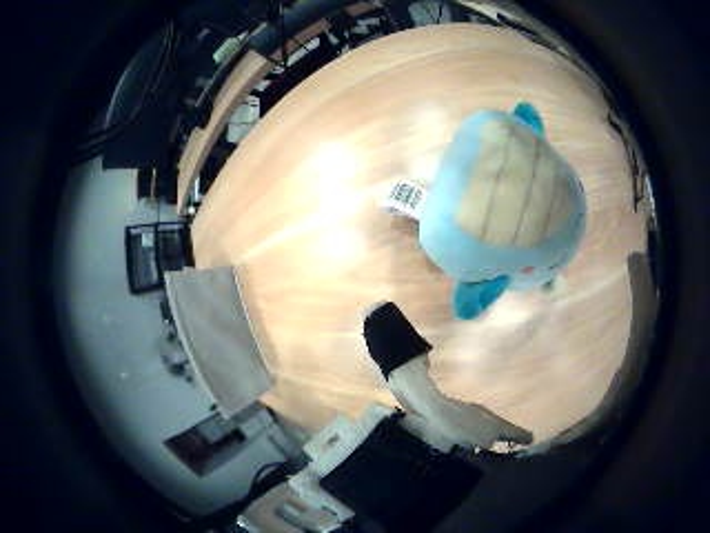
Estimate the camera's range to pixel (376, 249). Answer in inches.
approx. 7.0 inches

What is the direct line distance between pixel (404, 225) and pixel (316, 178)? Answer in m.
approx. 0.130 metres

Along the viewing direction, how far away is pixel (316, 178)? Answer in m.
approx. 0.201 metres

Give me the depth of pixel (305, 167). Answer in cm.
approx. 20.7 centimetres

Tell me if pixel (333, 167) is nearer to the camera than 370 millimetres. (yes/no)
yes

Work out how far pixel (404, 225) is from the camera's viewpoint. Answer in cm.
approx. 16.0 centimetres

